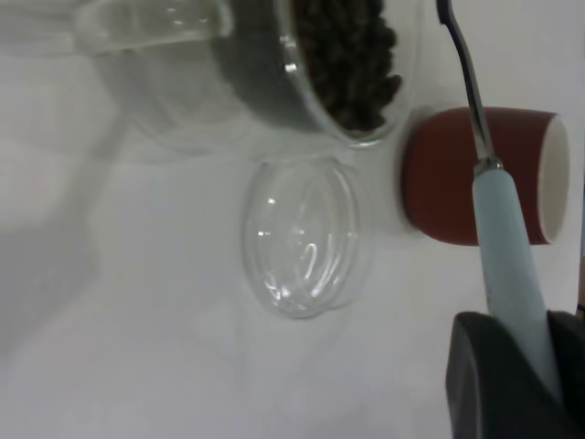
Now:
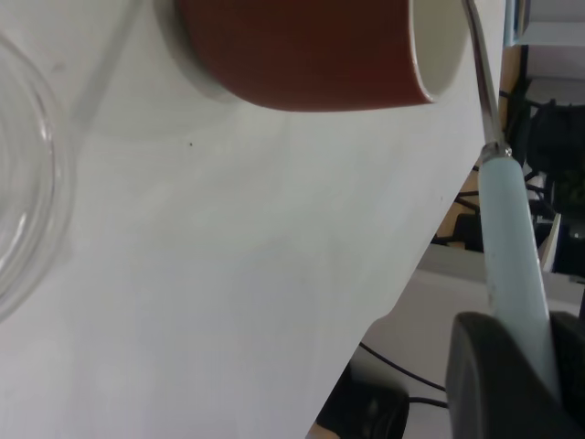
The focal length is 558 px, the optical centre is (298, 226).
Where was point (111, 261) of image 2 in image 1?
[355, 311]
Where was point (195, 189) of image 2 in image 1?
[394, 285]
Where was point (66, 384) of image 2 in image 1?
[326, 377]
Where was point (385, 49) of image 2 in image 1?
[527, 209]
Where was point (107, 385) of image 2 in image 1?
[340, 390]
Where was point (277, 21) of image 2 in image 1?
[466, 191]
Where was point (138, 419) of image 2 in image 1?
[347, 426]
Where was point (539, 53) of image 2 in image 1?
out of view
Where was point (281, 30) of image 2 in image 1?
[468, 196]
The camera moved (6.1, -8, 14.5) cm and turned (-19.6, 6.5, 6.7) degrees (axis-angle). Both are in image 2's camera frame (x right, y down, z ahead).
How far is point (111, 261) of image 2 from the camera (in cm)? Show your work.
Match in image 1: (355, 311)
Lens distortion: small
Without the rotation = (355, 311) rotated by (19.6, -6.5, -6.7) degrees = (289, 115)
Shift in x = 289 - 111 = 178 px
Pixels from centre = 289 - 298 = -9 px
Depth = (focal length * move right - pixels from centre * move ahead) / shift = (558 * 6.1 - (-9) * 14.5) / 178 = (3403.8 - (-130.5)) / 178 = 3534.3 / 178 = 19.9 cm
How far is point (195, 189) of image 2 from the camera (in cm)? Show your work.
Match in image 1: (394, 285)
Lens distortion: small
Without the rotation = (394, 285) rotated by (19.6, -6.5, -6.7) degrees = (326, 84)
Shift in x = 326 - 195 = 131 px
Pixels from centre = 326 - 298 = 28 px
Depth = (focal length * move right - pixels from centre * move ahead) / shift = (558 * 6.1 - 28 * 14.5) / 131 = (3403.8 - 406) / 131 = 2997.8 / 131 = 22.9 cm
